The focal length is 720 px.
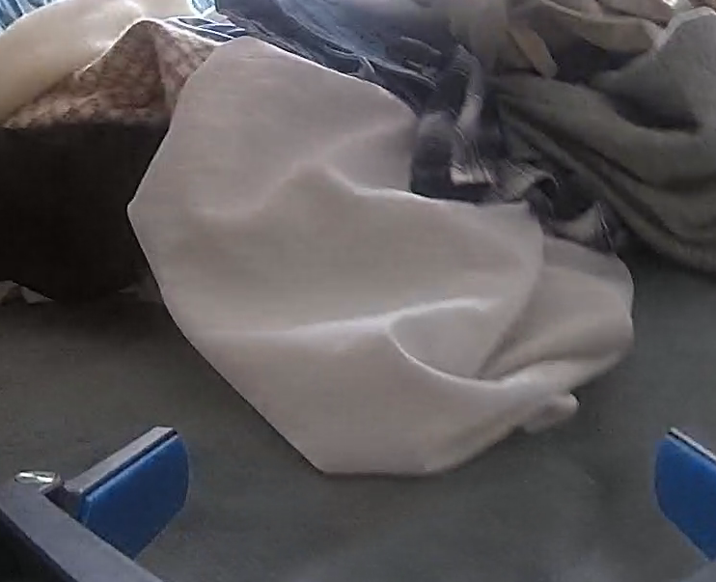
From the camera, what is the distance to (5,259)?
16.14 inches

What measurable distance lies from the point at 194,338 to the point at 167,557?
0.10 metres

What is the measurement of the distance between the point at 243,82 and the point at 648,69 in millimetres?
223

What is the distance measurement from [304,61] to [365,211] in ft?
0.38

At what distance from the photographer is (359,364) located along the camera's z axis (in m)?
0.26

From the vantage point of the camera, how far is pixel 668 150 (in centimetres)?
35.7

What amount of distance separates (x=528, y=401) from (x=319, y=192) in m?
0.14

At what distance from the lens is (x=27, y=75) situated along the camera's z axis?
1.453 feet

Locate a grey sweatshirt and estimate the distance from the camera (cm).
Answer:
(687, 148), 35.0 cm

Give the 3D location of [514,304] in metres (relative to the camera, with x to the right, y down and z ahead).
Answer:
(0.068, 0.006, 0.308)

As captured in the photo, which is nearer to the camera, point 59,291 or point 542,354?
point 542,354

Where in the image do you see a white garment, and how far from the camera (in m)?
(359, 263), 0.321 m

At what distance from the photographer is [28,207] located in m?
0.40

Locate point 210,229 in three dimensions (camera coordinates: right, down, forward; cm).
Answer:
(-7.0, -2.9, 33.8)

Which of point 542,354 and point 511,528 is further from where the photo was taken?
point 542,354

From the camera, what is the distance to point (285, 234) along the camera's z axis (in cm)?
33.2

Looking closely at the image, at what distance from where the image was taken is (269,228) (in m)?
0.33

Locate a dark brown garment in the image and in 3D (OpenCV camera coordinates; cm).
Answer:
(41, 206), at (-19.2, -4.9, 40.3)

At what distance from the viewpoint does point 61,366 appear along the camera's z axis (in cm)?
36.3

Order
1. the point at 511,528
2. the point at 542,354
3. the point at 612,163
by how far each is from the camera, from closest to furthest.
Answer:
the point at 511,528
the point at 542,354
the point at 612,163
